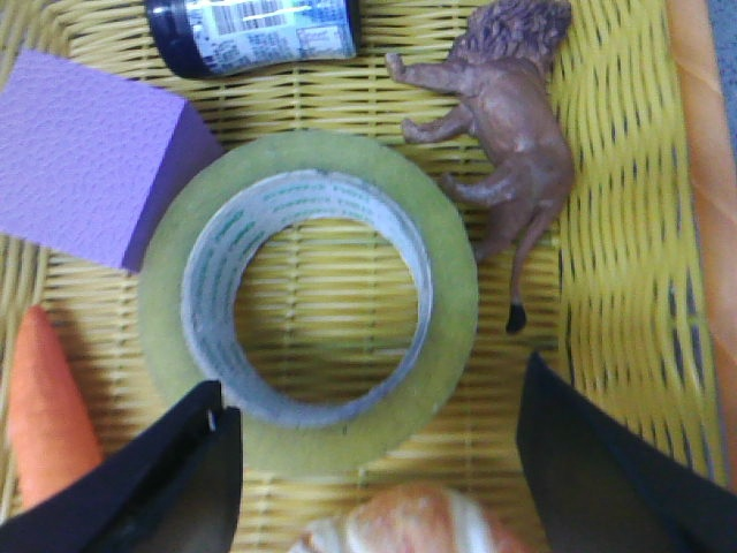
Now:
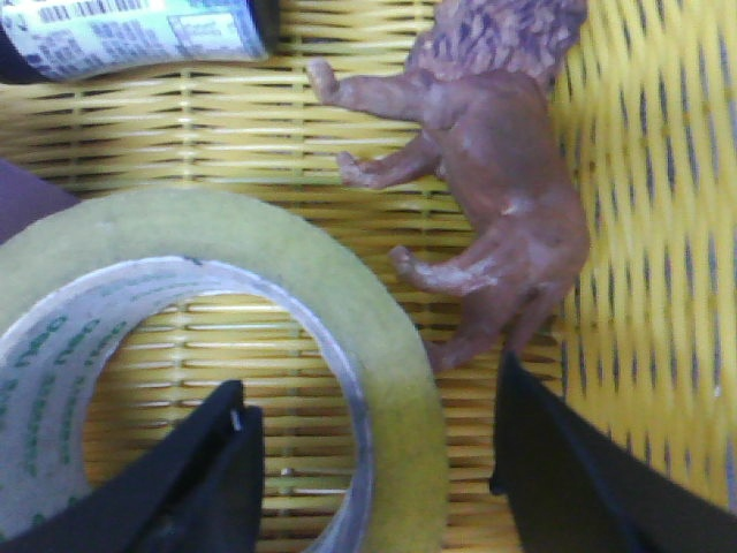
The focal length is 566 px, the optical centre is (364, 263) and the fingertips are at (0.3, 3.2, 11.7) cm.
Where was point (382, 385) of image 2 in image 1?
[438, 242]
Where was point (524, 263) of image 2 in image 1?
[529, 183]
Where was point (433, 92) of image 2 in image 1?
[467, 72]
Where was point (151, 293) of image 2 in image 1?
[285, 207]
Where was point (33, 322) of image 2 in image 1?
[229, 209]
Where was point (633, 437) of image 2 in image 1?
[604, 299]
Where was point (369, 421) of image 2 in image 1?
[429, 264]
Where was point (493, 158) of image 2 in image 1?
[507, 113]
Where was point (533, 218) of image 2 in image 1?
[534, 153]
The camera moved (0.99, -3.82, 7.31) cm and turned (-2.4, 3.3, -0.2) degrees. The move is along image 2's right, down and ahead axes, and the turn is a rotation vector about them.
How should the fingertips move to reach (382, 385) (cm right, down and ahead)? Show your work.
Same point in image 1: (438, 242)
Lens distortion: small
With the camera's turn undone = (438, 242) rotated by (2.4, -3.3, 0.2) degrees = (405, 219)
Disparity in y = 219 − 385 = -166 px
Pixels from centre = 219 − 263 = -44 px
Depth = (focal length × move down − pixels from centre × move ahead) / disparity = (566 × (-3.82) − (-44) × 7.31) / (-166) = (-2162.12 − (-321.64)) / (-166) = -1840.48 / (-166) = 11.1 cm
Right of the camera = (x − centre x) × depth / focal length = (382 − 364) × 11.1 / 566 = 0.4 cm
Down from the camera = (y − centre y) × depth / focal length = (385 − 263) × 11.1 / 566 = 2.4 cm
Offset = (right, down, depth) − fingertips = (0.4, 2.4, 11.1) − (0.3, 3.2, 11.7) = (0.1, -0.8, -0.6) cm
Would closing now pinch that exact spot? yes
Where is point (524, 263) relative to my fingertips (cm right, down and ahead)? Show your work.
Same point in image 1: (529, 183)
Lens distortion: small
With the camera's turn undone = (529, 183) rotated by (2.4, -3.3, 0.2) degrees = (495, 161)
Disparity in y = 161 − 263 = -102 px
Pixels from centre = 161 − 263 = -102 px
Depth = (focal length × move down − pixels from centre × move ahead) / disparity = (566 × (-3.82) − (-102) × 7.31) / (-102) = (-2162.12 − (-745.62)) / (-102) = -1416.5 / (-102) = 13.9 cm
Right of the camera = (x − centre x) × depth / focal length = (524 − 364) × 13.9 / 566 = 3.9 cm
Down from the camera = (y − centre y) × depth / focal length = (263 − 263) × 13.9 / 566 = 0.0 cm
Offset = (right, down, depth) − fingertips = (3.9, 0.0, 13.9) − (0.3, 3.2, 11.7) = (3.6, -3.2, 2.2) cm
Would closing now pinch that exact spot? no
